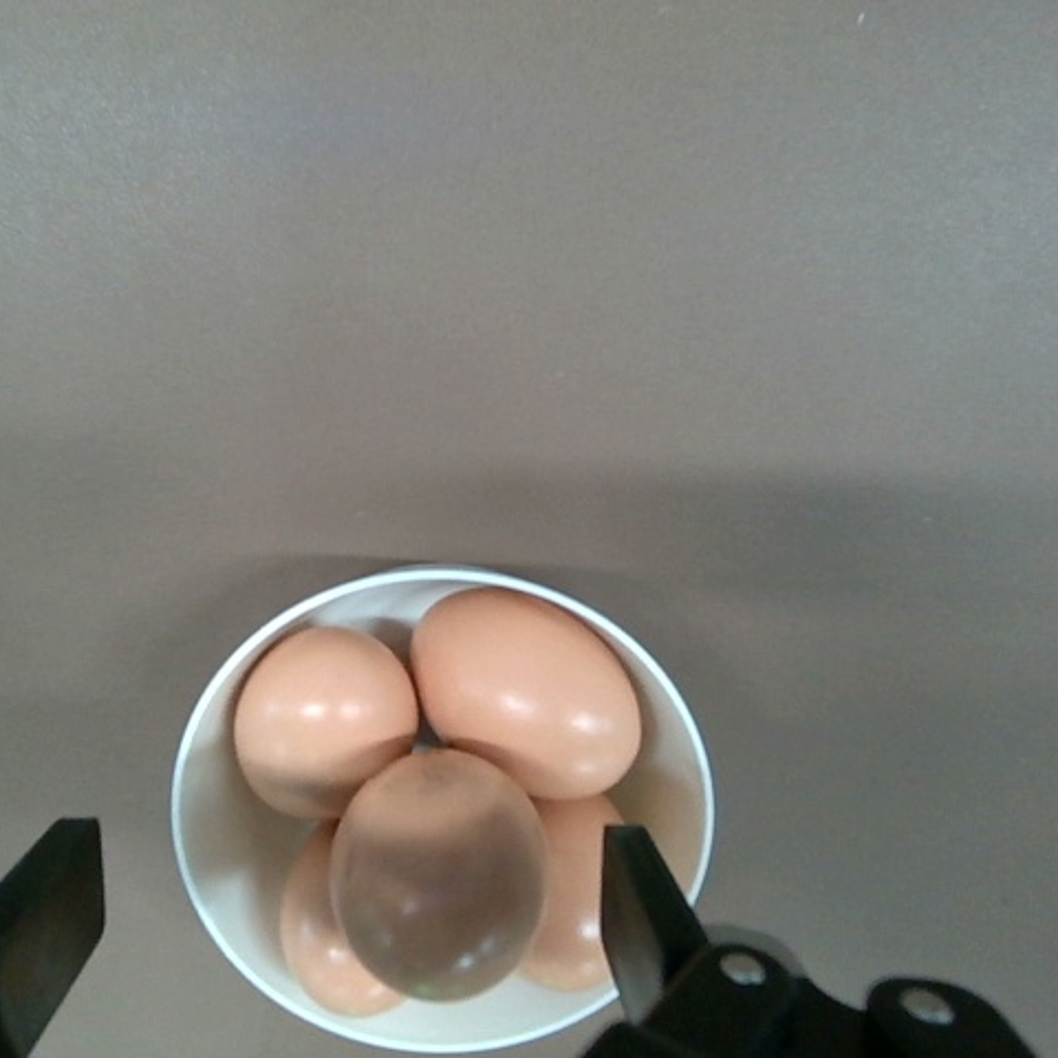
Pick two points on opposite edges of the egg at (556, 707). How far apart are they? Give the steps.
Real span ≈ 5.5 cm
Endpoints: (418, 623), (634, 755)
Apparent span = √((634 − 418)² + (755 − 623)²) = 253 px
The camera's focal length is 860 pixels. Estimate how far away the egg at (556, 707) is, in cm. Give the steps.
Depth = focal length × real span / apparent span = 860 × 5.5 / 253 = 18.7 cm
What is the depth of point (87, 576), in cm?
22.1
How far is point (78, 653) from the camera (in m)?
0.23
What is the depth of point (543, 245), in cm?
20.1
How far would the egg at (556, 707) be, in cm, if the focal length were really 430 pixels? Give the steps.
Depth = focal length × real span / apparent span = 430 × 5.5 / 253 = 9.3 cm
